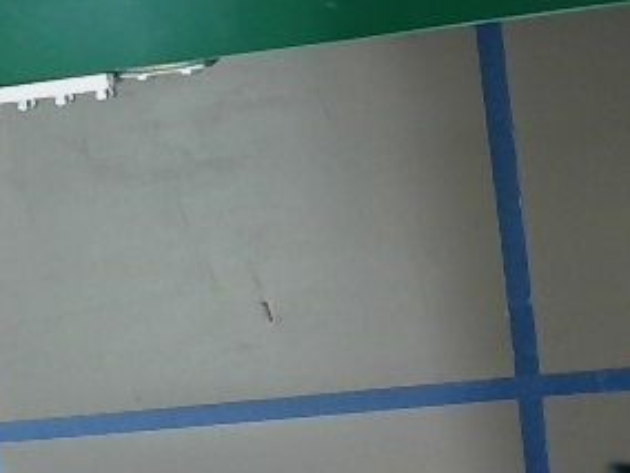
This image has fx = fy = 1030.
What is the distance between the camera and pixel [156, 371]?
(1) 65.8 centimetres
(2) 95.8 centimetres
(3) 45.2 centimetres
(4) 31.1 centimetres
=> 3
the depth at pixel [373, 158]?
(1) 26.4 centimetres
(2) 41.9 centimetres
(3) 16.7 centimetres
=> 2
I need to know which is nearer the camera, pixel [260, 16] or pixel [198, 189].
(1) pixel [260, 16]
(2) pixel [198, 189]
=> 1
Is it more than 20 centimetres from the camera to pixel [356, 245]?
(1) Yes
(2) No
=> 1
How far apart are pixel [260, 16] and pixel [373, 158] in real space, point to point?
(1) 10.6 centimetres
(2) 5.2 centimetres
=> 1
How far does pixel [3, 214] lie from the point of view of this shot?
(1) 95.2 centimetres
(2) 19.7 centimetres
(3) 43.3 centimetres
=> 3
